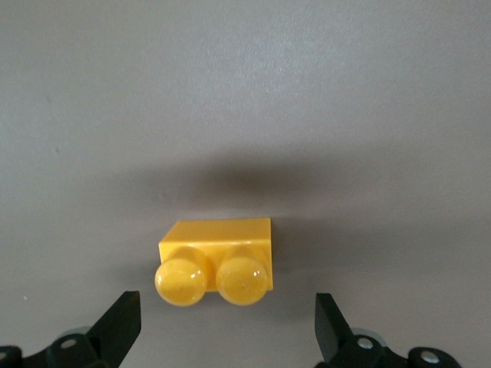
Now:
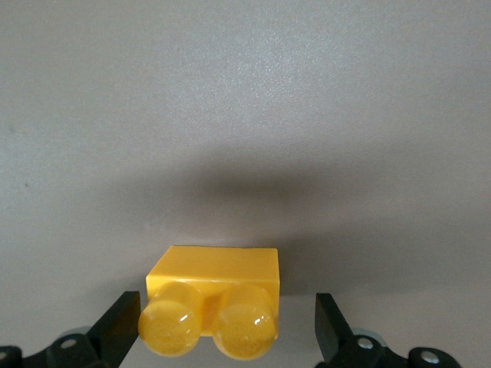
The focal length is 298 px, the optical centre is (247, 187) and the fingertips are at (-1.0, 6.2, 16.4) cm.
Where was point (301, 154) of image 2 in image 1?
[301, 145]
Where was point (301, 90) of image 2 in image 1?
[305, 89]
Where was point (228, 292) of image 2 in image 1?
[229, 252]
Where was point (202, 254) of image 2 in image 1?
[206, 225]
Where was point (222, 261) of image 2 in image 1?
[224, 229]
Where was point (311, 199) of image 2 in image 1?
[306, 185]
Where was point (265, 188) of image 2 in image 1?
[266, 172]
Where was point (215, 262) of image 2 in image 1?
[217, 230]
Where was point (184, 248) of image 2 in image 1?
[190, 221]
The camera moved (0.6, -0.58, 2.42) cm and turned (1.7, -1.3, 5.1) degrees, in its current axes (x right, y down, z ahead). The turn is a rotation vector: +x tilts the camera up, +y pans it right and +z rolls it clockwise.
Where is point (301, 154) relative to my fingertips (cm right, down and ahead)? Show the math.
Same point in image 1: (301, 145)
Lens distortion: small
Corrected for the turn = (301, 145) rotated by (-1.7, 1.3, -5.1) degrees = (304, 149)
Shift in y = 149 - 154 = -5 px, too small to triangulate
Estimated depth ≈ 15.8 cm
Right of the camera = (x - centre x) * depth / focal length = (301 - 247) * 15.8 / 298 = 2.9 cm
Down from the camera = (y - centre y) * depth / focal length = (154 - 187) * 15.8 / 298 = -1.7 cm
Offset = (right, down, depth) - fingertips = (2.9, -1.7, 15.8) - (-1.0, 6.2, 16.4) = (3.9, -7.9, -0.6) cm
Between the fingers? no
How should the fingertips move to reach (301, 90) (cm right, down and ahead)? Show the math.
Same point in image 1: (305, 89)
Lens distortion: small
Corrected for the turn = (305, 89) rotated by (-1.7, 1.3, -5.1) degrees = (303, 93)
Shift in y = 93 - 90 = 3 px, too small to triangulate
Estimated depth ≈ 15.2 cm
Right of the camera = (x - centre x) * depth / focal length = (301 - 247) * 15.2 / 298 = 2.8 cm
Down from the camera = (y - centre y) * depth / focal length = (90 - 187) * 15.2 / 298 = -4.9 cm
Offset = (right, down, depth) - fingertips = (2.8, -4.9, 15.2) - (-1.0, 6.2, 16.4) = (3.8, -11.1, -1.2) cm
Between the fingers? no
